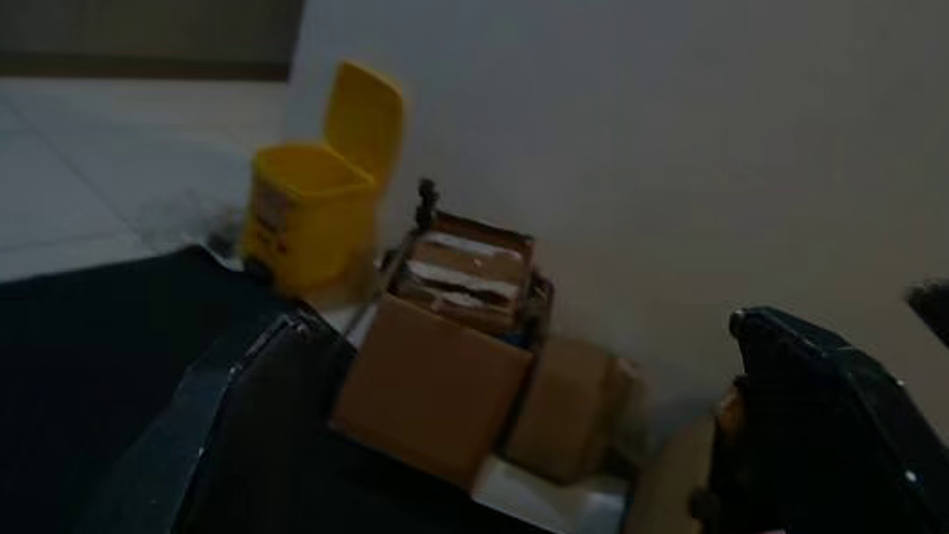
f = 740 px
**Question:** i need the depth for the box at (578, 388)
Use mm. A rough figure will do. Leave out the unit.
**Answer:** 1092

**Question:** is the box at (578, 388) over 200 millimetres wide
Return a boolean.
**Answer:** False

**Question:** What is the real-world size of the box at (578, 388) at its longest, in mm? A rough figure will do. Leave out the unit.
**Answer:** 209

